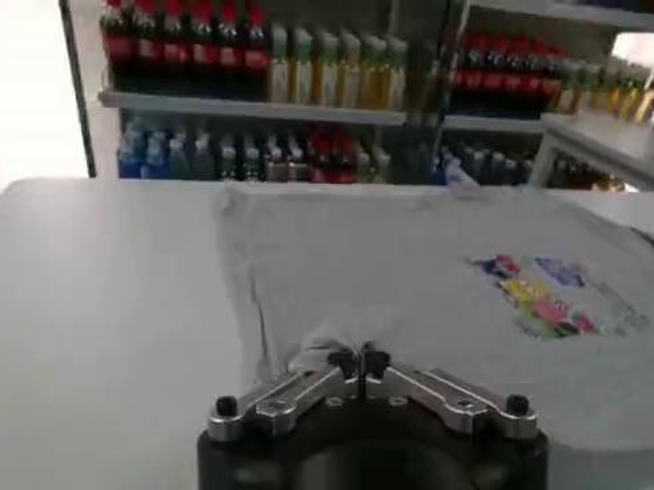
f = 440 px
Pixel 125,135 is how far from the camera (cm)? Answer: 138 cm
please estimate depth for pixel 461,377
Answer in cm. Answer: 34 cm
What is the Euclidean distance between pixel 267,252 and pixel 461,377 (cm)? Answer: 23 cm
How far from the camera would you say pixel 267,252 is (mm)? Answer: 468 mm
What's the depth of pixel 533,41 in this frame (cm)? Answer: 151 cm
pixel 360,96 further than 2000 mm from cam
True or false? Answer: false
